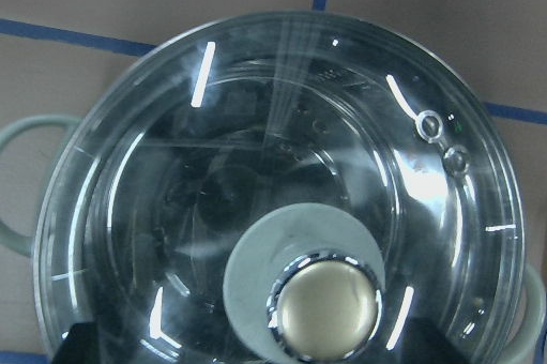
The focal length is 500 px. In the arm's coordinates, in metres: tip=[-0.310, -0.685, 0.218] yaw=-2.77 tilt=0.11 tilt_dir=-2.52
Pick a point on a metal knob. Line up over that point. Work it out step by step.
Metal knob: at (325, 307)
Spot straight below the gripper: (226, 283)
Offset right in the picture ≈ 0.034 m
Offset up in the picture ≈ -0.001 m
Picture right, in the arm's axes = (cos(yaw), sin(yaw)) = (cos(-2.77), sin(-2.77)) = (-0.932, -0.363)
Picture up, in the arm's axes = (-sin(yaw), cos(yaw)) = (0.363, -0.932)
Move = offset right × picture right + offset up × picture up = 0.034 × (-0.932, -0.363) + (-0.001) × (0.363, -0.932) = (-0.032, -0.011) m
Target = tip + move = (-0.310, -0.685) + (-0.032, -0.011) = (-0.342, -0.696) m
Distance to move = √((-0.032)² + (-0.011)²) = 0.034 m
Lined up before moving (within 0.02 m)? 0.034 ≥ 0.02, so no
